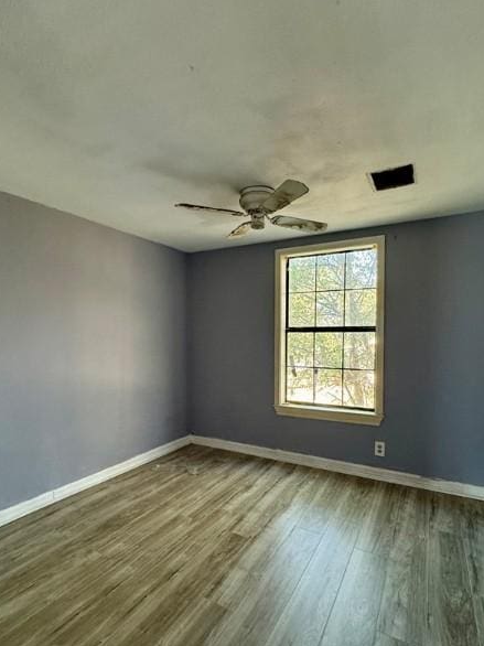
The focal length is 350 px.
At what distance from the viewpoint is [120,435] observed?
3404mm

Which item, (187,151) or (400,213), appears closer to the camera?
(187,151)

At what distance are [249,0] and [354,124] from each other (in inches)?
31.8

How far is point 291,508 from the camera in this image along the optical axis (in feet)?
8.75

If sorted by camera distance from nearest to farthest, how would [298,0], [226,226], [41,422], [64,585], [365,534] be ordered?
[298,0] → [64,585] → [365,534] → [41,422] → [226,226]

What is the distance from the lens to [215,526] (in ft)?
7.86

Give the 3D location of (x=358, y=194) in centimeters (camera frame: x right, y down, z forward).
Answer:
(85, -92, 262)

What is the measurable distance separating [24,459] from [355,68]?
3152mm

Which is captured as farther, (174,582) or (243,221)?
(243,221)

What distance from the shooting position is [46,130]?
1793mm

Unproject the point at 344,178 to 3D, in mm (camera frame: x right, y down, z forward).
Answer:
(668, -929, 2347)

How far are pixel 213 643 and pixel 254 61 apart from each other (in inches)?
94.3

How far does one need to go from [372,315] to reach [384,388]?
0.71 m

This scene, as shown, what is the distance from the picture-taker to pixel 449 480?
2.95 metres

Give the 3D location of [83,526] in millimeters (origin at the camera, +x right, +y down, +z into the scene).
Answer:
(-1152, 1485, 2383)

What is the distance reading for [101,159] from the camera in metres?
2.08

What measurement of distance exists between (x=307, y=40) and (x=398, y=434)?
3043 millimetres

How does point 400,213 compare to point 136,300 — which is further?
point 136,300

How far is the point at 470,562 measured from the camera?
79.1 inches

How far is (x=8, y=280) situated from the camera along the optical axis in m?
2.58

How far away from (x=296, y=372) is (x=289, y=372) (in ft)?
0.25

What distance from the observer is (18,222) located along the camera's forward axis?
2.66 m

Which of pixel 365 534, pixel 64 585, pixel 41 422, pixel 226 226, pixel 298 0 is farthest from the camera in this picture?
pixel 226 226
